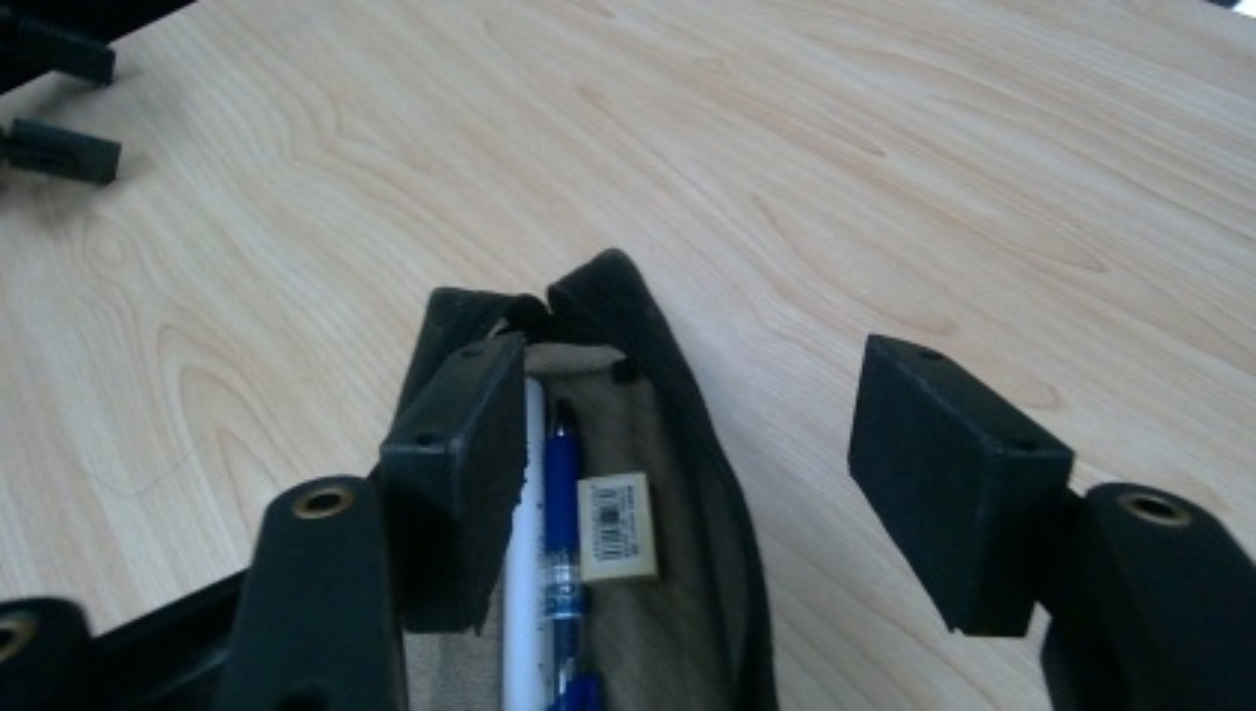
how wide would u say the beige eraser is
About 2.2 cm

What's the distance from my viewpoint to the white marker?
About 18.3 cm

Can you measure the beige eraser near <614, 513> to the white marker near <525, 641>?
About 4.7 cm

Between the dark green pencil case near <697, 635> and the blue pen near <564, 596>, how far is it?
About 4.1 cm

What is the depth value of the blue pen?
About 19.1 cm

